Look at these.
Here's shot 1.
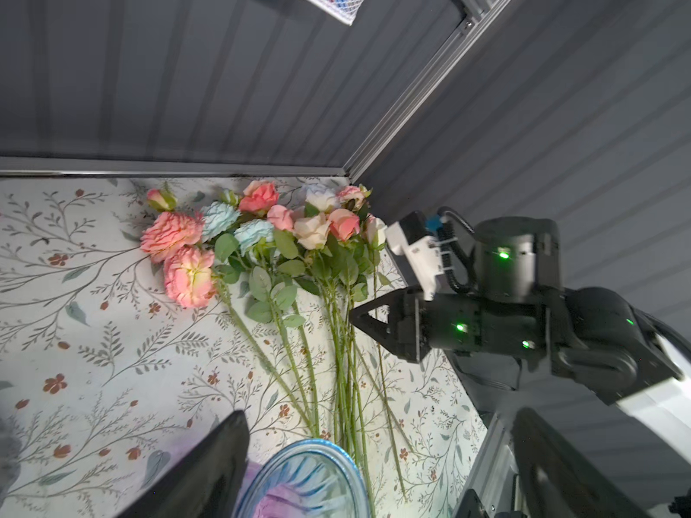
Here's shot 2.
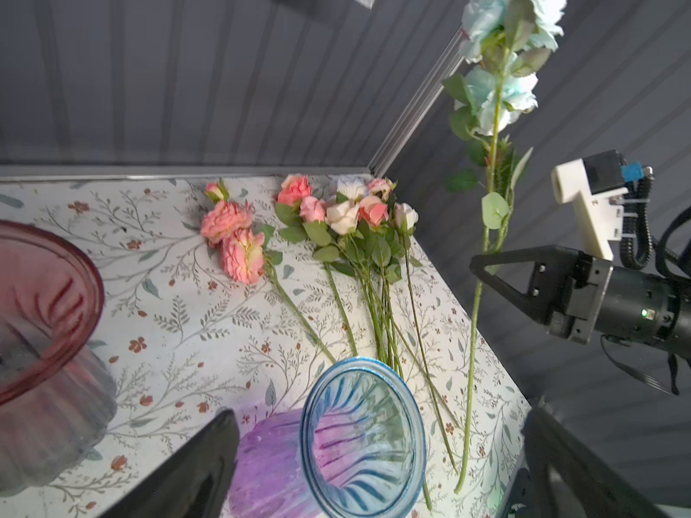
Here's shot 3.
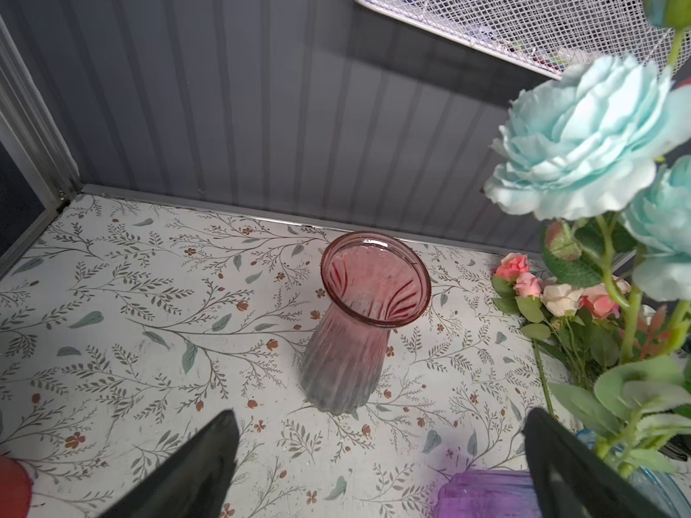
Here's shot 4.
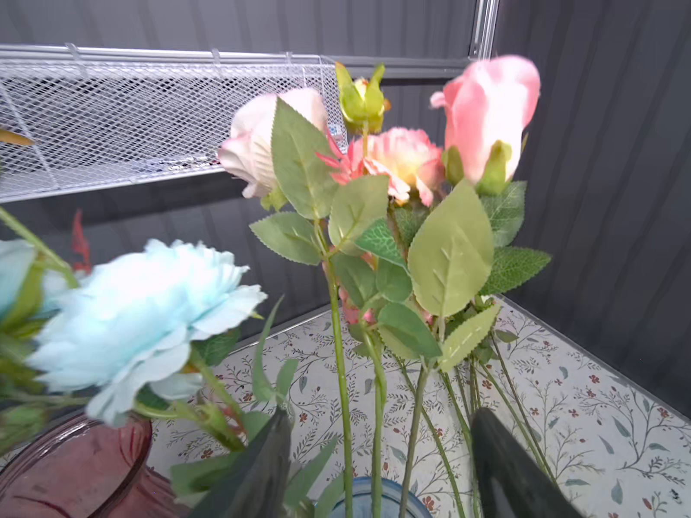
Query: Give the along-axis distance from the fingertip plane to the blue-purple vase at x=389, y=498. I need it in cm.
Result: 4.9cm
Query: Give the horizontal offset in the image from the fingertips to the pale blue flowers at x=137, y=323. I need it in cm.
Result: left: 8.4cm
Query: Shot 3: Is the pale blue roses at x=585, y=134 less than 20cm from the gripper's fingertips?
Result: yes
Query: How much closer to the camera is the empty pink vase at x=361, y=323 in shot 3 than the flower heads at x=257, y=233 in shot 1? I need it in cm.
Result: 23.8cm
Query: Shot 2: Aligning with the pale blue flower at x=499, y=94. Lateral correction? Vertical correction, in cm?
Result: right: 10.3cm / up: 9.4cm
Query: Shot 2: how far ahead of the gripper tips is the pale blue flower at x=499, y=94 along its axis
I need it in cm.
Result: 21.2cm
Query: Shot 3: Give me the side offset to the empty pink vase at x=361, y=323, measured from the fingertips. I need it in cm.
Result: left: 1.3cm
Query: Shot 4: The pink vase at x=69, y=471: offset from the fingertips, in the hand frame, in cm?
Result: left: 25.0cm / down: 16.0cm / forward: 7.9cm
